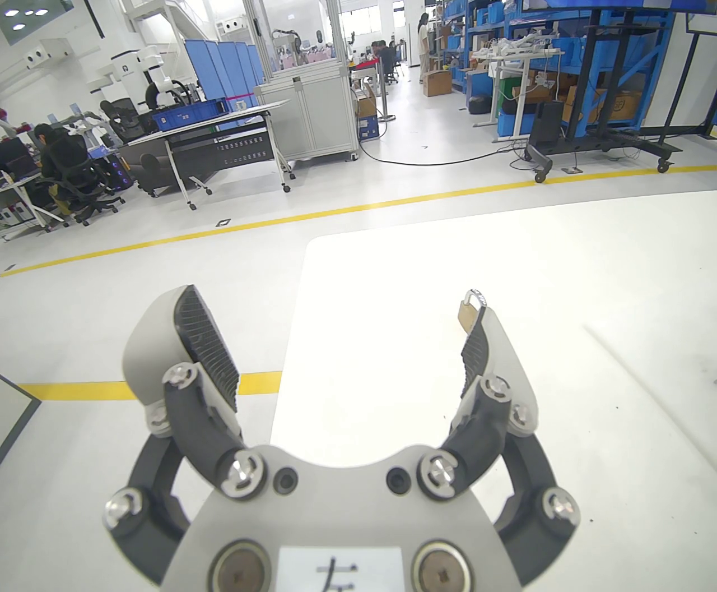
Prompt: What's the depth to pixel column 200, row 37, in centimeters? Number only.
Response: 418.9

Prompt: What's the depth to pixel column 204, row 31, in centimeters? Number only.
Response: 423.1

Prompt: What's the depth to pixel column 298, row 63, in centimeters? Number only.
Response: 268.3

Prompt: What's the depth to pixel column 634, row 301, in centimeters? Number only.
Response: 31.5

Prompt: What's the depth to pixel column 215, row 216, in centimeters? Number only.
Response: 269.0

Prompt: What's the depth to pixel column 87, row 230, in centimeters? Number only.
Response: 320.4

